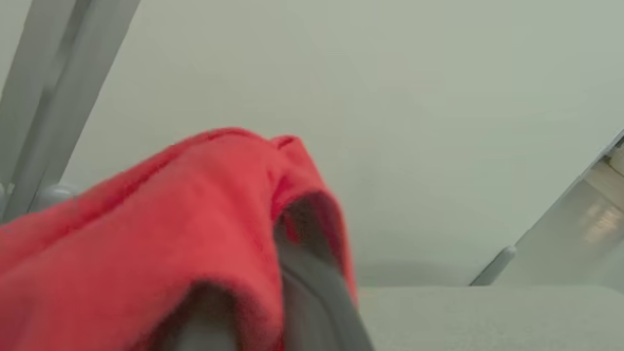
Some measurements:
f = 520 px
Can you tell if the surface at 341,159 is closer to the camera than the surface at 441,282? Yes
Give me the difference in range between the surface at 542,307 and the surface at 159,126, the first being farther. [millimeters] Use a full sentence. The distance from the camera to the surface at 542,307 exceeds that to the surface at 159,126 by 106 mm.
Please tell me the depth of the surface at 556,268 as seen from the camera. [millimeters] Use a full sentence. Relative to the camera, the surface at 556,268 sits at a depth of 2149 mm.
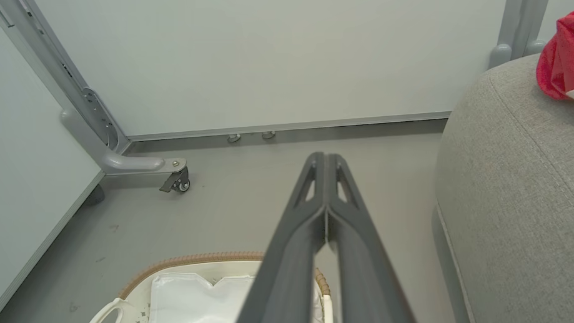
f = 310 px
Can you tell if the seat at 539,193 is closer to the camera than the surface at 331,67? Yes
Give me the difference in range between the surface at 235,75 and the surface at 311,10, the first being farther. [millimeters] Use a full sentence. The distance from the camera to the surface at 235,75 exceeds that to the surface at 311,10 by 127 mm.
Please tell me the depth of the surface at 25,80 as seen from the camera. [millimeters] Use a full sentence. Relative to the camera, the surface at 25,80 sits at a depth of 613 mm.
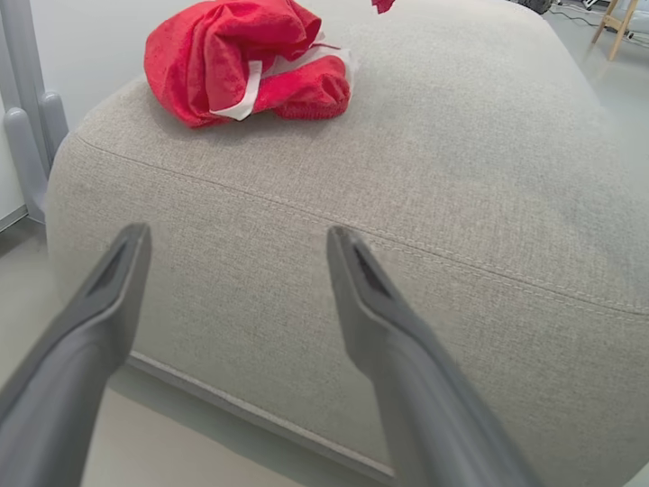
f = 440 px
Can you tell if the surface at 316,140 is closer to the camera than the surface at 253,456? Yes
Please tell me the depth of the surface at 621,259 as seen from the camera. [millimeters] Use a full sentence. Relative to the camera, the surface at 621,259 sits at a depth of 336 mm.
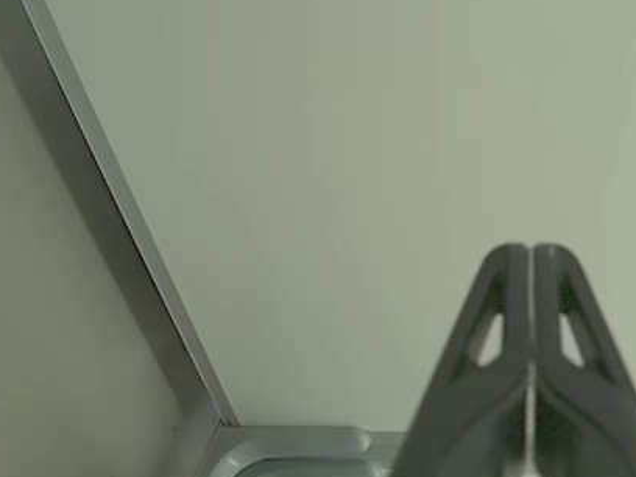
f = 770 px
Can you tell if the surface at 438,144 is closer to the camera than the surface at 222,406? Yes
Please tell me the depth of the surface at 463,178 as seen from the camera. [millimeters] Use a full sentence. Relative to the camera, the surface at 463,178 sits at a depth of 654 mm.
